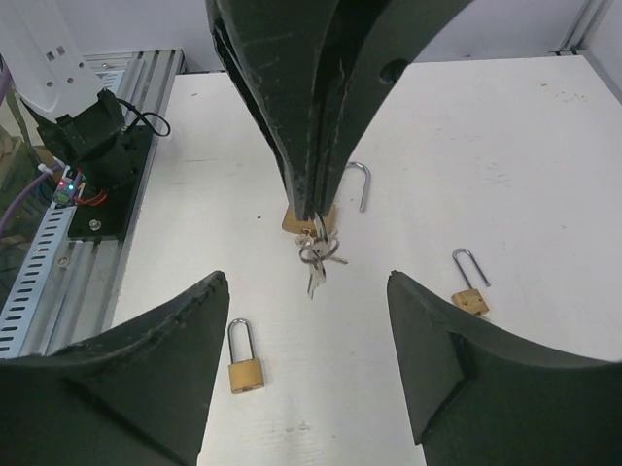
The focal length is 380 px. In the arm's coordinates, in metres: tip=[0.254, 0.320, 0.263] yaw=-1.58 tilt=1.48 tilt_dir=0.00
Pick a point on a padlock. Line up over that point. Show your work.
Padlock: pixel (245, 374)
Going straight down, the gripper lands at: (308, 280)
Error right in the image ≈ -0.067 m
Error up in the image ≈ 0.022 m, ignoring height (the point only appears below the landing spot because of the viewpoint)
Image right, in the arm's axes = (cos(yaw), sin(yaw)) = (cos(-1.58), sin(-1.58)) = (-0.009, -1.000)
Image up, in the arm's axes = (-sin(yaw), cos(yaw)) = (1.000, -0.009)
Move = error right × image right + error up × image up = -0.067 × (-0.009, -1.000) + 0.022 × (1.000, -0.009) = (0.023, 0.067) m
New position = tip + move = (0.254, 0.320) + (0.023, 0.067) = (0.277, 0.387) m
Distance to move = √(0.023² + 0.067²) = 0.071 m
Already lined up (within 0.02 m)? 0.071 ≥ 0.02, so no
